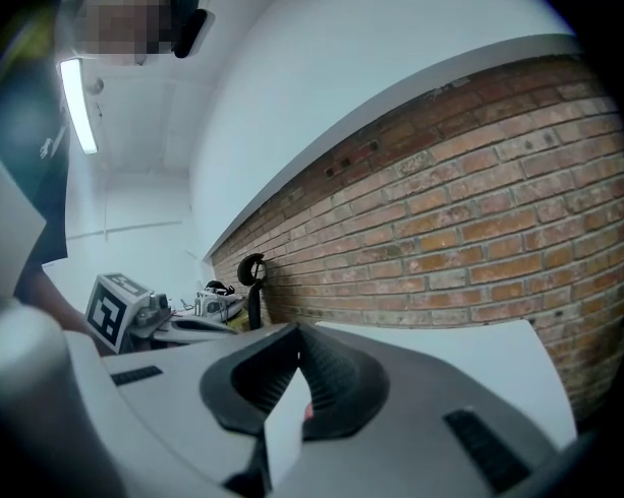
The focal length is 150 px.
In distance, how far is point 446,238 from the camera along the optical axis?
1.110 feet

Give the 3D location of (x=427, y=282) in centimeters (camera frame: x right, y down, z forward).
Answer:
(33.3, 9.5, 38.4)

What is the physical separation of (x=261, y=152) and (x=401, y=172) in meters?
0.558

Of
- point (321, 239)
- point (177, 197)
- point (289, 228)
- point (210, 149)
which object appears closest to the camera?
point (321, 239)

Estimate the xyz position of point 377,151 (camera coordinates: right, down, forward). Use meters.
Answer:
(0.205, -0.305, 0.419)

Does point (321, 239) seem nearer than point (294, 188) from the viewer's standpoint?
Yes

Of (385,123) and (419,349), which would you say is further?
(385,123)

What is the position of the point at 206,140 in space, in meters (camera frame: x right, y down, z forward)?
(-1.045, -1.086, 1.163)

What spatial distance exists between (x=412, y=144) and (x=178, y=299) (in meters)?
2.609

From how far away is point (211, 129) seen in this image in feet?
3.436

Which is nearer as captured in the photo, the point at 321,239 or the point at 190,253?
the point at 321,239

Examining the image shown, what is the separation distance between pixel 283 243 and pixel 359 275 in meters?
0.427

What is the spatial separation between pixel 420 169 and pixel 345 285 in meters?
0.459

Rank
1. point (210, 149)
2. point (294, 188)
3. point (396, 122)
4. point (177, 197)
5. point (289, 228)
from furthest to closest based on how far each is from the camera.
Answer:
point (177, 197) > point (210, 149) > point (289, 228) > point (294, 188) > point (396, 122)

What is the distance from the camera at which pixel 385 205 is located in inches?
17.26

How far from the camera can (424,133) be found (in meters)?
0.316

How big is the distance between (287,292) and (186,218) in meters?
2.161

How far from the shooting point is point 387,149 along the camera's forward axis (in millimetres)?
398

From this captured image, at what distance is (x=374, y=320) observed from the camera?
0.509 metres

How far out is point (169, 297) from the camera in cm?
153.6

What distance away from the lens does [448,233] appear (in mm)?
333

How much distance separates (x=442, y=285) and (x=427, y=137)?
41.4cm

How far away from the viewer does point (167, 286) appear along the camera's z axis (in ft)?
5.088
